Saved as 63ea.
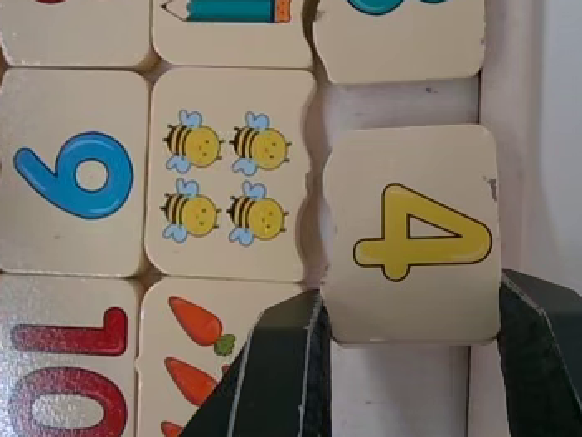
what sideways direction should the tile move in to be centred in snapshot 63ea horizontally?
Right

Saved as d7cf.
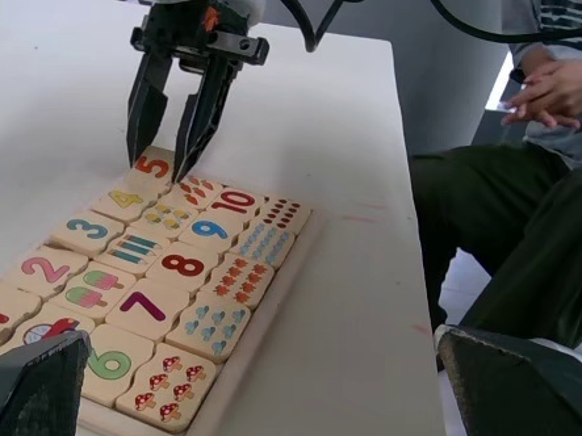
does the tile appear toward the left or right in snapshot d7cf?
Left

